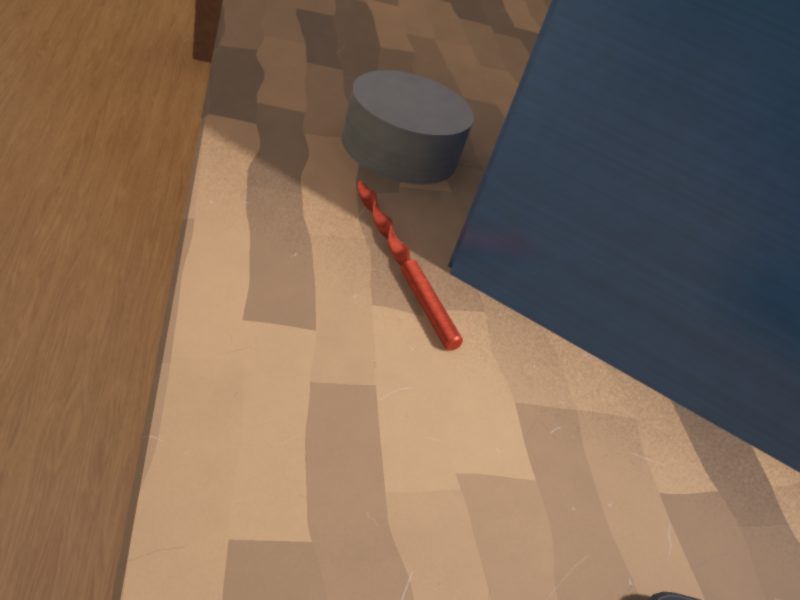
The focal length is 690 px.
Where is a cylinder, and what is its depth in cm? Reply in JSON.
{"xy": [406, 127], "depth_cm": 28.2}
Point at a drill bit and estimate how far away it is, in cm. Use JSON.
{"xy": [413, 274], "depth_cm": 24.4}
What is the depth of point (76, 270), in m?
1.038
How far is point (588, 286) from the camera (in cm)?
23.3
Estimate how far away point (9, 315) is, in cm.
94.7
